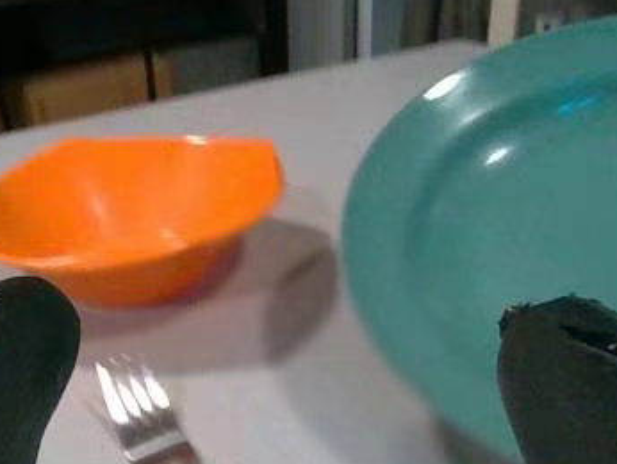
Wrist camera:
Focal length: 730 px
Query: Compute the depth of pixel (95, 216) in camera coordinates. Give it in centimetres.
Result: 43.0 centimetres
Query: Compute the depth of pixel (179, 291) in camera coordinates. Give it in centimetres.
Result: 37.5 centimetres
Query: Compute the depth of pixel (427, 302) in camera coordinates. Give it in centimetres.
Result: 26.2 centimetres
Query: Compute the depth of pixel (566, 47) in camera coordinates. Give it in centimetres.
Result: 30.8 centimetres
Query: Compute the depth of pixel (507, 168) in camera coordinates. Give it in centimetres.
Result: 29.7 centimetres
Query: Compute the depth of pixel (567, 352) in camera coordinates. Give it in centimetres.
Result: 8.7 centimetres
